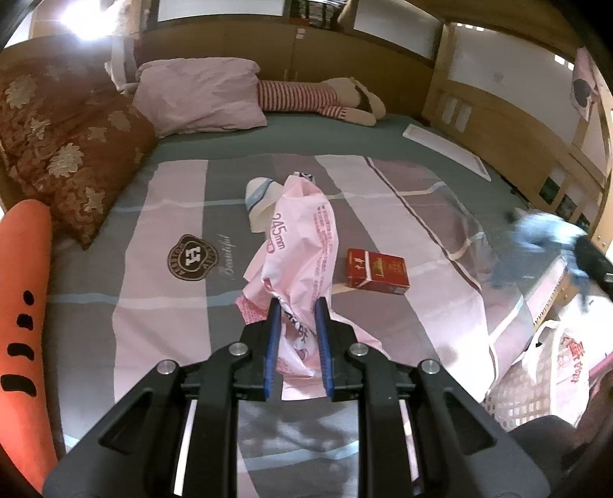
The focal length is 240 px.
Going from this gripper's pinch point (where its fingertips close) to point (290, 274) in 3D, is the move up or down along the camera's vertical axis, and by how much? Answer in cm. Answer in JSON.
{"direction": "up", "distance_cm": 2.1}

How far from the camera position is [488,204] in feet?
2.027

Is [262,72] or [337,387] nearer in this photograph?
[337,387]

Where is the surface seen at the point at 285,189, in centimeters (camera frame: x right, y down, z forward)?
(-0.7, -3.3, 13.3)

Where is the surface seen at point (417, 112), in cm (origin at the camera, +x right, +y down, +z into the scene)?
(90.7, -101.7, 139.8)

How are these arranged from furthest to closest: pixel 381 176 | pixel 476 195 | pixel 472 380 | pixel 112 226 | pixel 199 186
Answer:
pixel 476 195 → pixel 381 176 → pixel 199 186 → pixel 112 226 → pixel 472 380

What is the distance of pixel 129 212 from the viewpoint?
1.177 feet

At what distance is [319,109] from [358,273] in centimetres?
89.7

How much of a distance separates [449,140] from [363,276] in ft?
4.564

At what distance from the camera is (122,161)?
0.370 m

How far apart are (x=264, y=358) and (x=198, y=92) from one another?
0.852 metres

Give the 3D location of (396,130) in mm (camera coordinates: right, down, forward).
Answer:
(495, -575, 994)

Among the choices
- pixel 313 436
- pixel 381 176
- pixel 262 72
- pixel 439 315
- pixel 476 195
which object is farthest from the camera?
pixel 262 72

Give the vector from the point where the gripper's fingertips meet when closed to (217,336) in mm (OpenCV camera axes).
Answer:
(-90, 67, 112)

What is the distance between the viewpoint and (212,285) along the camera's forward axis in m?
0.288

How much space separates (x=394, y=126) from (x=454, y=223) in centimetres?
82.0

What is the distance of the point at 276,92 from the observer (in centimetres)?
83.4

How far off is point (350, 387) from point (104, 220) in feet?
1.546

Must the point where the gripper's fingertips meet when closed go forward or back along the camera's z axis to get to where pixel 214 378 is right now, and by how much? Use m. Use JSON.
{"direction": "back", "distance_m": 0.068}

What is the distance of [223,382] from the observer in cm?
6.1

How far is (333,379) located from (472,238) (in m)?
0.542

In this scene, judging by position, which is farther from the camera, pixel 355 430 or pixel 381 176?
pixel 381 176

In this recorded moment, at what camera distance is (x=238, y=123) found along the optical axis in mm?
674

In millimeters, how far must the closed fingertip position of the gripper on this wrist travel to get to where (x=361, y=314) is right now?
186

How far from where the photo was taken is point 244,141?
626mm

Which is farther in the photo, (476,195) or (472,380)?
(476,195)

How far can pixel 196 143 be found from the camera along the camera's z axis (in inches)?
23.42
